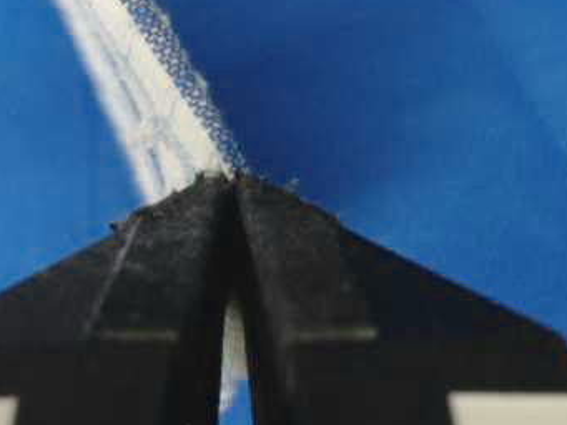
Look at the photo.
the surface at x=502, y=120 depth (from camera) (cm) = 32
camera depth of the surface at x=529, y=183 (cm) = 32
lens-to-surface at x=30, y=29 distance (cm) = 33
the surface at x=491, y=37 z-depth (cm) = 33
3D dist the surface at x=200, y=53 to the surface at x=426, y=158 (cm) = 8
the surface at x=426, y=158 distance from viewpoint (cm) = 32
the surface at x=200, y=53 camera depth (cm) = 33
